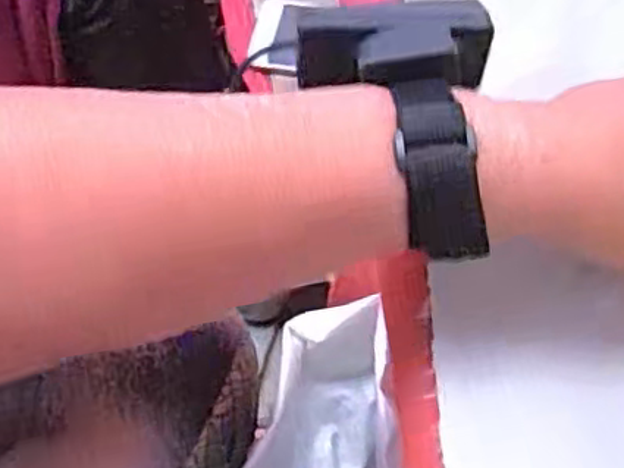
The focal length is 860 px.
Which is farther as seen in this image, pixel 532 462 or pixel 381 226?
pixel 532 462

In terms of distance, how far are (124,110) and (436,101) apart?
0.341 feet

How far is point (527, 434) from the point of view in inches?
12.41

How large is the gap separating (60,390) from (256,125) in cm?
14.8

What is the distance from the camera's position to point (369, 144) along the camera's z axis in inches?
10.98

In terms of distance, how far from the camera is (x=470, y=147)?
273 mm

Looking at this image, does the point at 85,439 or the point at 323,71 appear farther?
the point at 85,439

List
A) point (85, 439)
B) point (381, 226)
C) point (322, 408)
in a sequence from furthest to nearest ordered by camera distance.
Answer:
point (322, 408)
point (85, 439)
point (381, 226)

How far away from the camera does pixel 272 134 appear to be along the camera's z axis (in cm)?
28.6

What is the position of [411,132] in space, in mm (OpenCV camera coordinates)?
(32, -33, 277)

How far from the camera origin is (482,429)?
31.6 cm

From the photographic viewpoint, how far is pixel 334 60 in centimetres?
30.1

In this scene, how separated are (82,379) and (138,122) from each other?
0.125 meters

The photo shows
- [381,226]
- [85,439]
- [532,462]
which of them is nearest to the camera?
[381,226]

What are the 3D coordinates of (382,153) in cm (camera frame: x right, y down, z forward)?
(2.3, -2.6, 27.8)

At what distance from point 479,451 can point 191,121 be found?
0.513ft

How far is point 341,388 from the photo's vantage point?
21.04 inches

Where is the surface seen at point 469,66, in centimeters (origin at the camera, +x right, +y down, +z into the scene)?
(5.5, -5.9, 30.0)

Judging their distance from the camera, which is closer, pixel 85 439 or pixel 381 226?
pixel 381 226

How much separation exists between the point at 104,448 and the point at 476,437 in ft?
0.522

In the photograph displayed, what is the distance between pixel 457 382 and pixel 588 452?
0.055 metres

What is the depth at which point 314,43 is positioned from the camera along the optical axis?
303mm

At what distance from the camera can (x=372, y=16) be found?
0.307 m
